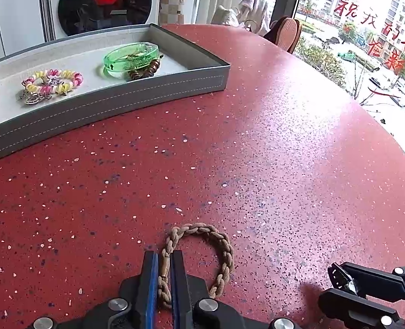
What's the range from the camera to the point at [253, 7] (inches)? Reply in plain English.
From the lens, the point at [253, 7] is about 33.9 in away.

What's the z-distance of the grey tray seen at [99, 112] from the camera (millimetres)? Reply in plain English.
The grey tray seen at [99, 112] appears at a camera distance of 216 mm.

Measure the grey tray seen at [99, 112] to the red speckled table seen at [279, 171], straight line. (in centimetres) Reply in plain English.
The direct distance between the grey tray seen at [99, 112] and the red speckled table seen at [279, 171] works out to 18.2 cm.

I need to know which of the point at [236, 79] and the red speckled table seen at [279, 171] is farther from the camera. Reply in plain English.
Of the point at [236, 79] and the red speckled table seen at [279, 171], the more remote from the camera is the point at [236, 79].

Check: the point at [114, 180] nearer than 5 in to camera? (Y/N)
N

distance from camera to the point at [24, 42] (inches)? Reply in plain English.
From the viewpoint of this photo, the point at [24, 42] is 34.9 in away.

